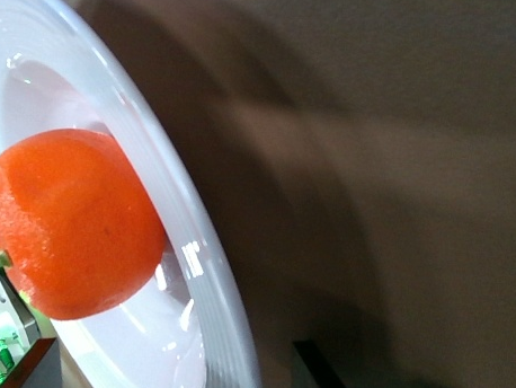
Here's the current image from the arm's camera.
Along the tool's pointing axis, how far past the tip is the plate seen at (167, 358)? Reply in plain English.
Close to 4 cm.
What side-to-side motion aligns the claw with the orange seen at (74, 222)? Reply in plain English.
3 cm to the left or so.
Going by the picture from the wrist, should the gripper shift up or shift down to point at the orange seen at (74, 222)? Reply in plain English.
Move up in the image.
Looking at this photo, what's the depth of the orange seen at (74, 222)? Reply in plain English.
14 cm, roughly.
